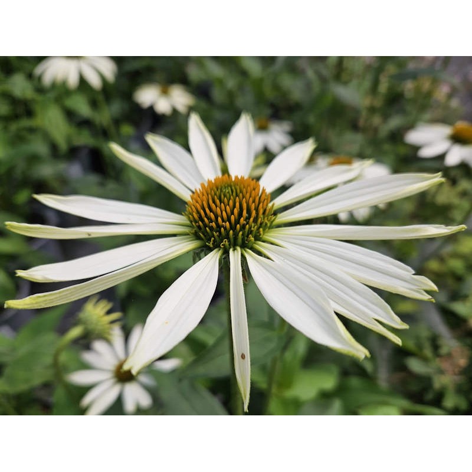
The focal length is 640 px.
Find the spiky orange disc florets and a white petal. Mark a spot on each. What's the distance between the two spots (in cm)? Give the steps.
Spiky orange disc florets: at (230, 212), depth ~ 17.5 cm
White petal: at (367, 232), depth ~ 16.4 cm
Gap across the image ~ 3.6 cm
Depth gap = 17.5 - 16.4 = 1.1 cm
Total distance = sqrt(gap across the image**2 + depth gap**2) = sqrt(3.6**2 + 1.1**2) = 3.8 cm
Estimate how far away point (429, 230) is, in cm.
15.9
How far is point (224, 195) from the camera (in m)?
0.182
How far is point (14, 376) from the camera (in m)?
0.229
